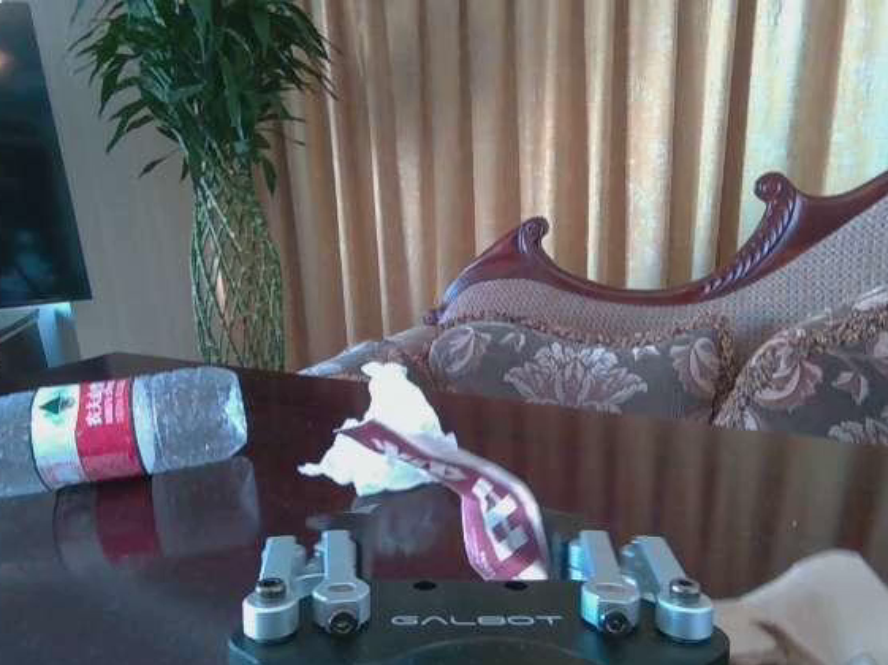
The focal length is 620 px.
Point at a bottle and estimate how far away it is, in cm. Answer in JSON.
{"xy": [46, 439], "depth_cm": 35.5}
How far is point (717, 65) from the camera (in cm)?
177.9
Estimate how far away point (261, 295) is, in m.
2.063
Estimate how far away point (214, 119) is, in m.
1.859
